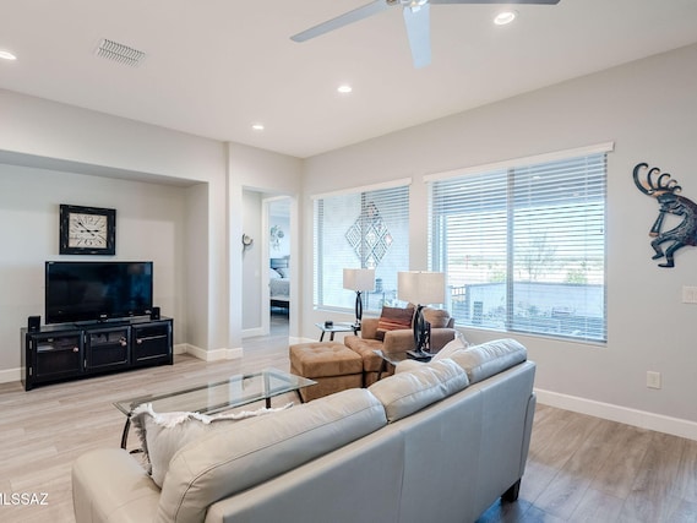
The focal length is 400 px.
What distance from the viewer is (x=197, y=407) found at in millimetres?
2443

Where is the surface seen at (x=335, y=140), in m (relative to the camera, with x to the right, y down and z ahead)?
(-0.18, -1.61, 5.30)

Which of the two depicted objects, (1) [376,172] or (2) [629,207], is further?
(1) [376,172]

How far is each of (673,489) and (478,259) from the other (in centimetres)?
239

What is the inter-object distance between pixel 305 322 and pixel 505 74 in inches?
165

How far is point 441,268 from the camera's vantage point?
4604mm

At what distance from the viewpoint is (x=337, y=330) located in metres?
4.63

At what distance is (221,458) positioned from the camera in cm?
96

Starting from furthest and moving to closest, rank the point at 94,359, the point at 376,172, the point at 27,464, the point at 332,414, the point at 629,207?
the point at 376,172 > the point at 94,359 > the point at 629,207 > the point at 27,464 > the point at 332,414

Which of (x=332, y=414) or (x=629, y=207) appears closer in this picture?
(x=332, y=414)

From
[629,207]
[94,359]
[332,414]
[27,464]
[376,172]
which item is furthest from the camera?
[376,172]

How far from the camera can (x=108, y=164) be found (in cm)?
427

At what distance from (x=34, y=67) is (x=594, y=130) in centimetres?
475

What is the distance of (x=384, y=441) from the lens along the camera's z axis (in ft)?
4.15

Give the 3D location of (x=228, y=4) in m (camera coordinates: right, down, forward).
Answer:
(-0.76, -1.62, 2.49)

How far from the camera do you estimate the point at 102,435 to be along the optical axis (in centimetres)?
292

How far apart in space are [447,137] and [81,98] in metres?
3.79

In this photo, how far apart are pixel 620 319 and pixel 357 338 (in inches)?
91.5

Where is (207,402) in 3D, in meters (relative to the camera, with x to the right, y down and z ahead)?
(-0.91, 0.91, 2.55)

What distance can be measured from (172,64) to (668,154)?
13.0 feet

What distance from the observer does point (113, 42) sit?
2.88 m

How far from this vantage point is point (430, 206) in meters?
4.67

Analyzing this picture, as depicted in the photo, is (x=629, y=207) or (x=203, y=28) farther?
(x=629, y=207)
